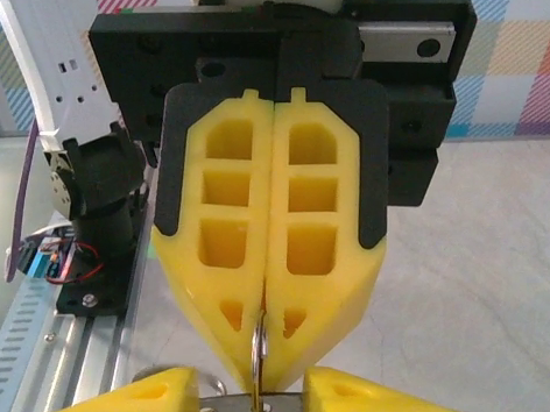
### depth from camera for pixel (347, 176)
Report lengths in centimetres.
Approximately 10.0 cm

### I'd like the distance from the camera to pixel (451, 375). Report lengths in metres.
Approximately 0.398 m

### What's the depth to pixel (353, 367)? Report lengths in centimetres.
Approximately 40.0 cm

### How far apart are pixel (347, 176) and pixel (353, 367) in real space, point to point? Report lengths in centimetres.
Approximately 33.9 cm

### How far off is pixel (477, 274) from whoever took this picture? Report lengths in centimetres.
Approximately 50.2 cm

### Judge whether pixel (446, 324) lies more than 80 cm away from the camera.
No

